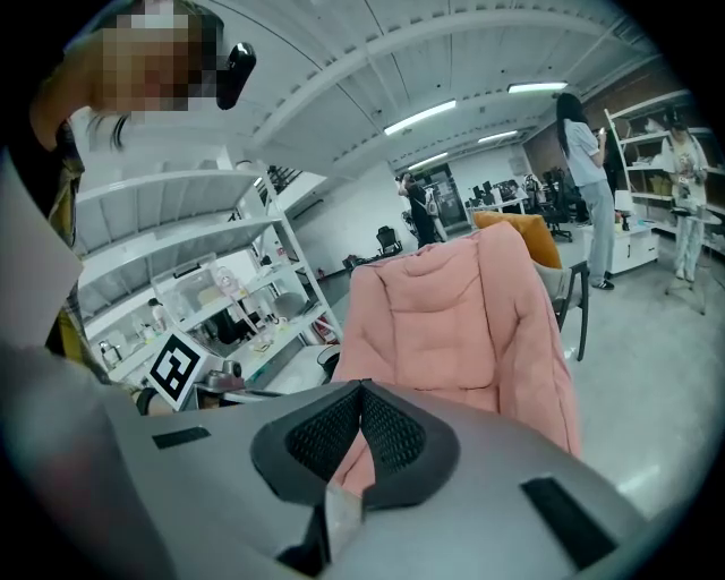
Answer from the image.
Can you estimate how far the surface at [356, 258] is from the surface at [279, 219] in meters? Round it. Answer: approximately 3.8 m
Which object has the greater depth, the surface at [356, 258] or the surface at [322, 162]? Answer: the surface at [356, 258]
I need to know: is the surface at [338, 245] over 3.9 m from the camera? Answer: yes
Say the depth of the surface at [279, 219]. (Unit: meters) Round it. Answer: approximately 1.2 m
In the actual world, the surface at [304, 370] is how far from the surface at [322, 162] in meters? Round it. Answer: approximately 3.7 m
